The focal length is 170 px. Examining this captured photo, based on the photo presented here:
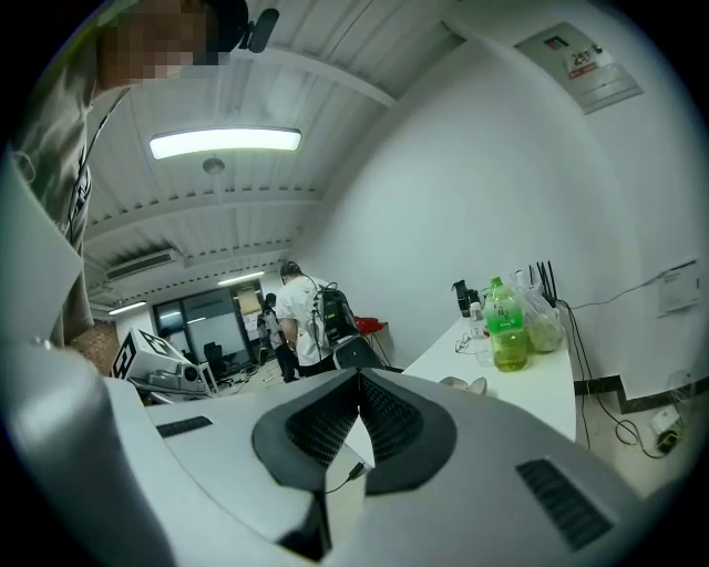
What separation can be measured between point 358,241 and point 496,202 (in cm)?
141.0

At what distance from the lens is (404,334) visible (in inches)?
66.00

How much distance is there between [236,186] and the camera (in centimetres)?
165.4

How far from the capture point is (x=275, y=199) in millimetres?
2029

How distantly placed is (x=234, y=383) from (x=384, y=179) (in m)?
5.024

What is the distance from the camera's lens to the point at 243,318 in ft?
13.209

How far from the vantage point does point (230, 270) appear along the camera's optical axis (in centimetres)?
400.2

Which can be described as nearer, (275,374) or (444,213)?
(444,213)

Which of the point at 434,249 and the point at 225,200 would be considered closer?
the point at 434,249

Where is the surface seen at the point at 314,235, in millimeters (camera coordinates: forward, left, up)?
(2749, 748, 877)

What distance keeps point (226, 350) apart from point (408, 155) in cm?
546.3

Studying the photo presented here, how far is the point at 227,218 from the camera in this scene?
216.2 cm

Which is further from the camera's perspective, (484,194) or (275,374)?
(275,374)

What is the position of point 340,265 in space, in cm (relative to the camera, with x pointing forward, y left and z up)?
(230.7, 23.9, 29.6)

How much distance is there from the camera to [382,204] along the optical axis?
4.961 feet

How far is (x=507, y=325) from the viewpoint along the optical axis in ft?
1.179

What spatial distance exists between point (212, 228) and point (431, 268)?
3.259m

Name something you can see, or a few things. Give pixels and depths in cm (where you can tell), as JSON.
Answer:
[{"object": "long fluorescent tube light", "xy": [225, 143]}, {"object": "ribbed white ceiling", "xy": [290, 174], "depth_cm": 185.0}]
